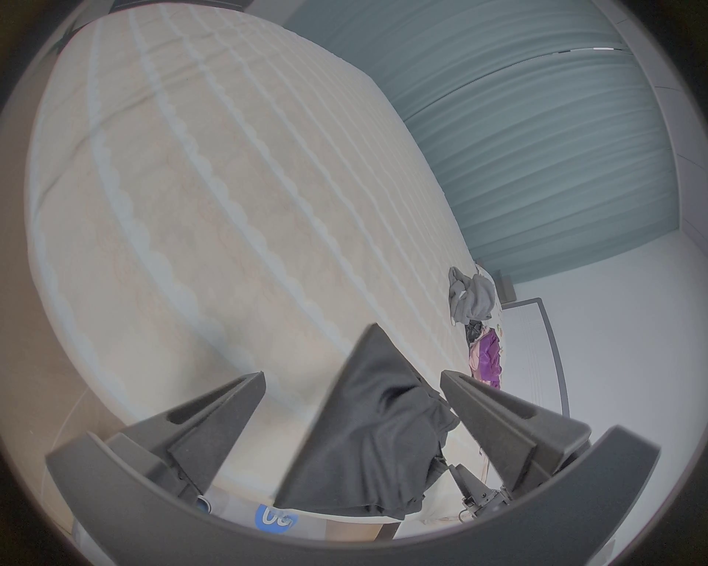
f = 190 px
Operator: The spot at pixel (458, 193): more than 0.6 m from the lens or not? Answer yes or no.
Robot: yes
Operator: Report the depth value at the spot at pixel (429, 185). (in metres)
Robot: 0.796 m
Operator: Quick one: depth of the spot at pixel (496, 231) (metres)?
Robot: 1.335 m
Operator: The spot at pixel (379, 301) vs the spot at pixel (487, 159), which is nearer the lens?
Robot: the spot at pixel (379, 301)
